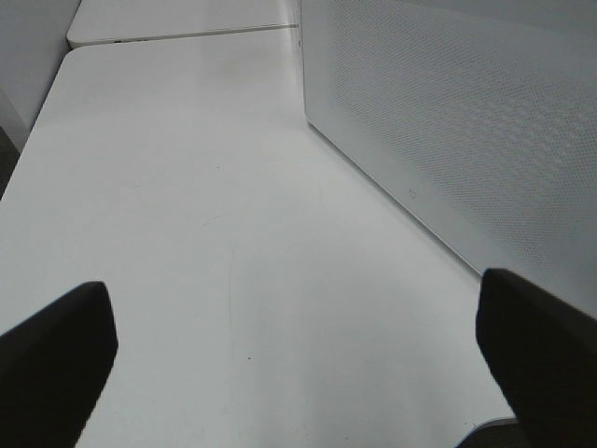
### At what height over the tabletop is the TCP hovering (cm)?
25.6 cm

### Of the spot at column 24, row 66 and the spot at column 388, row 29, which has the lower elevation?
the spot at column 24, row 66

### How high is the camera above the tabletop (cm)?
36.9 cm

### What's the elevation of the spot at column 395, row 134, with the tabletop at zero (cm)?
8.8 cm

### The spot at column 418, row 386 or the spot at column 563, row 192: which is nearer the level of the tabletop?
the spot at column 418, row 386

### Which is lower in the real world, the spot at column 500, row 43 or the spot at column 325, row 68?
the spot at column 325, row 68

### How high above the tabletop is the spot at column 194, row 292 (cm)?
0.0 cm

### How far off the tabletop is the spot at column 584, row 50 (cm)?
22.7 cm

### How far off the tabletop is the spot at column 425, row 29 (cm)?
19.2 cm

